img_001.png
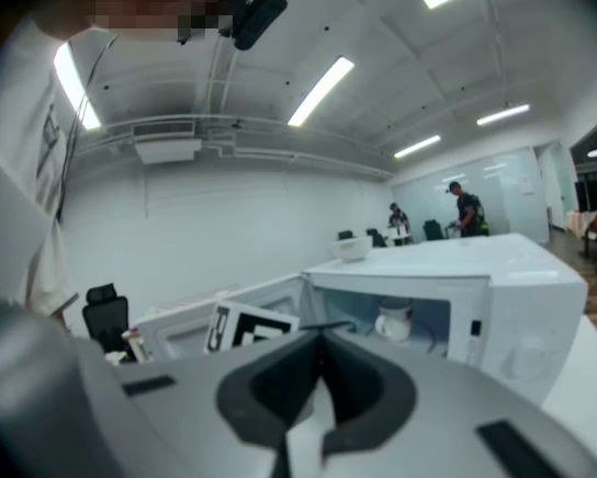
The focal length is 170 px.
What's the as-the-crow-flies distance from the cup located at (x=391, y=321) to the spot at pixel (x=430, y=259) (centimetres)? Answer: 16.3 cm
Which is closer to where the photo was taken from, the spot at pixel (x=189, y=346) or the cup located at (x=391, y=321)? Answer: the spot at pixel (x=189, y=346)
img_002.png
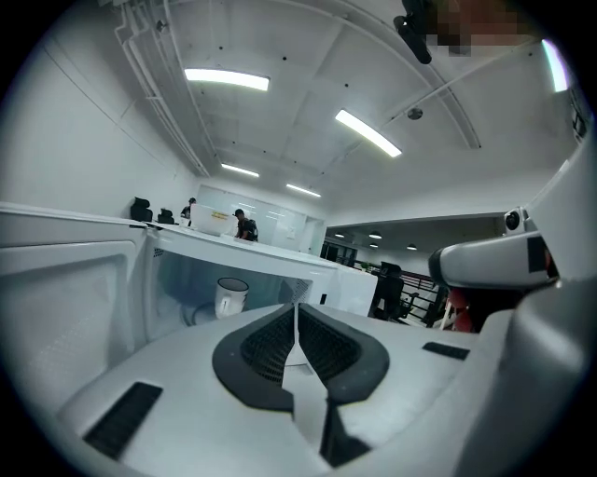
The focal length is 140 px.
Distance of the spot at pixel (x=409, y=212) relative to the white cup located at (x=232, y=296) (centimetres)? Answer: 366.8 cm
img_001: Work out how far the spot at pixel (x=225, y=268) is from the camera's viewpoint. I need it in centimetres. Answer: 274.6 cm
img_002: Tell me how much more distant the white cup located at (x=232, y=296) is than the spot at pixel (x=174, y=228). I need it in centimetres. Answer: 9.0 cm
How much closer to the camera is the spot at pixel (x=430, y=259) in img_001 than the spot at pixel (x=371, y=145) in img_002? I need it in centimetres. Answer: 256.7 cm
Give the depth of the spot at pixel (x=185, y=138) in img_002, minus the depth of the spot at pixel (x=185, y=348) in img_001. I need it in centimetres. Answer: 216.4 cm
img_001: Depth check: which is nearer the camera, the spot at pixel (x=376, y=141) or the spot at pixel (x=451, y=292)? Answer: the spot at pixel (x=451, y=292)
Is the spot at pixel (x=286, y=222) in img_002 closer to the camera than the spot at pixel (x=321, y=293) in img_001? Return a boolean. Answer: false
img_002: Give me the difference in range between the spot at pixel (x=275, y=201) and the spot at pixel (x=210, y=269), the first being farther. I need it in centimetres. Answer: 488.6 cm
